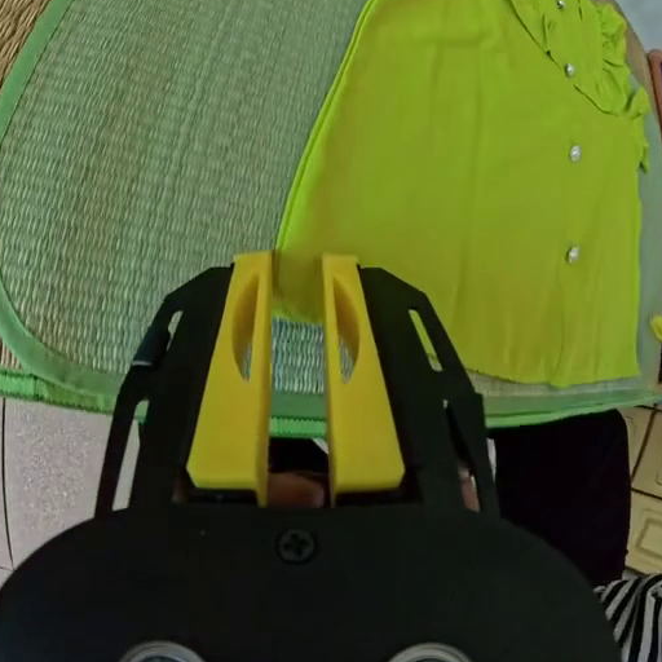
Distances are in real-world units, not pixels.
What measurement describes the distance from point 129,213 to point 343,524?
0.557 ft

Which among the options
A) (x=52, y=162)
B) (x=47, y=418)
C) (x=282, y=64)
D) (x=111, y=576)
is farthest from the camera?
(x=47, y=418)

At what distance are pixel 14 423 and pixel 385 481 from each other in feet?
2.78

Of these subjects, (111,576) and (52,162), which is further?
(52,162)

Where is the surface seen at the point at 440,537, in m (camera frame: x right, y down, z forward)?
(0.018, 0.034, 0.055)

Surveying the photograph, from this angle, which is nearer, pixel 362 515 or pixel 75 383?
pixel 362 515

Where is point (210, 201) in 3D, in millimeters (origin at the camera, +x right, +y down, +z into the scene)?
(-64, -68, 178)

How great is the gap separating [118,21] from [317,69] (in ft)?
0.43

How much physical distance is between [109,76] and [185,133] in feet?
0.18

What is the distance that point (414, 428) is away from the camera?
75 millimetres

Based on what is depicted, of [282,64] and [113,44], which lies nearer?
[113,44]

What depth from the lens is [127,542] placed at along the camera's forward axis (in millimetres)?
49

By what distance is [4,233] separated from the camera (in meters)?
0.13

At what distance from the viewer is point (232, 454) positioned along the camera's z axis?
0.07 m

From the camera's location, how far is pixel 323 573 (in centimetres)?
5.0

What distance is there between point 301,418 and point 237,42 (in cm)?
23.1

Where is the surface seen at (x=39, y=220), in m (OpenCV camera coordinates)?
(-0.139, -0.048, 0.133)

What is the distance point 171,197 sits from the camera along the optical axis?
0.17 meters

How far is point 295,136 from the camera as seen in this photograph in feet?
0.65

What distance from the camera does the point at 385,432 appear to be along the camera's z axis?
7.5cm

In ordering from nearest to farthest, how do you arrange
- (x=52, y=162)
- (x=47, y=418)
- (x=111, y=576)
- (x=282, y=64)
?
1. (x=111, y=576)
2. (x=52, y=162)
3. (x=282, y=64)
4. (x=47, y=418)

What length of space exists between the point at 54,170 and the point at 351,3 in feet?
0.79

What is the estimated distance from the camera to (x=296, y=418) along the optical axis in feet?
0.69
